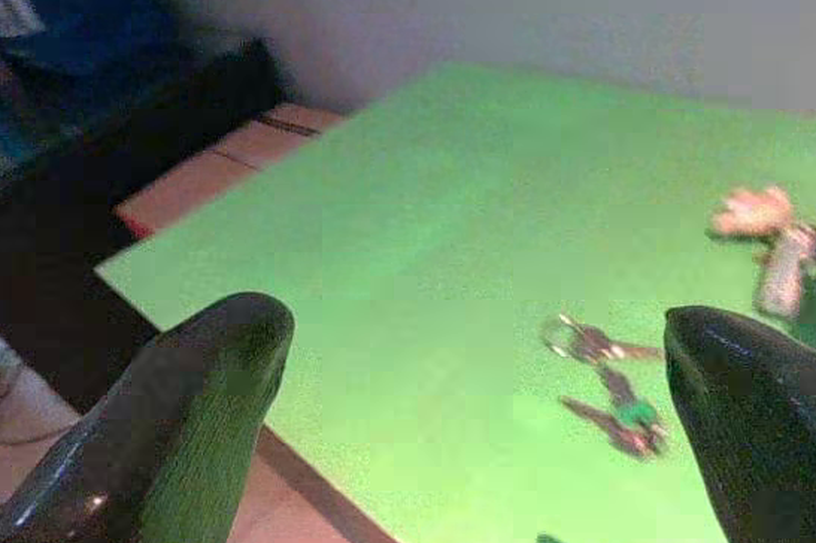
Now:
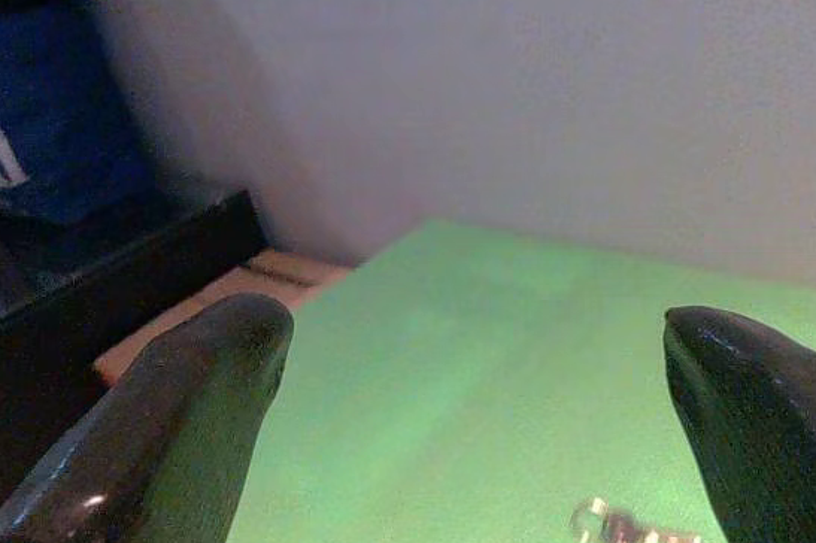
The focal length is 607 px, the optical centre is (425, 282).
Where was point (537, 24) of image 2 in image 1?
out of view
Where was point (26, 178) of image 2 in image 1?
[42, 26]
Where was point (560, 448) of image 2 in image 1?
[542, 271]
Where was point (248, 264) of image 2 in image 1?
[265, 116]
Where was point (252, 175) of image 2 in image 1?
[267, 22]
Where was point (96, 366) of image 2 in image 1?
[121, 212]
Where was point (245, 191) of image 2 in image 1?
[260, 40]
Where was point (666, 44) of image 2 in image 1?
out of view
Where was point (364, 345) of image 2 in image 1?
[363, 179]
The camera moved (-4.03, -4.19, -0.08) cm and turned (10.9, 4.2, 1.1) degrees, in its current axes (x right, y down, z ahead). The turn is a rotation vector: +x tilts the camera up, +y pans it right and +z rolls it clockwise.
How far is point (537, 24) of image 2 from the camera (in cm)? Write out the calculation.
In image 1: out of view, so can't triangulate
Estimated depth ≈ 53.0 cm
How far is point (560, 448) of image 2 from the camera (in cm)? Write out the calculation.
In image 1: (542, 271)
Lens distortion: small
Without the rotation = (542, 271) rotated by (-10.9, -4.2, -1.1) degrees = (499, 385)
Disparity in y = 385 - 448 = -63 px
Pixels from centre = 385 - 282 = 103 px
Depth = (focal length * move down - pixels from centre * move ahead) / disparity = (607 * (-4.19) - 103 * (-0.08)) / (-63) = (-2543.33 - (-8.24)) / (-63) = -2535.09 / (-63) = 40.2 cm
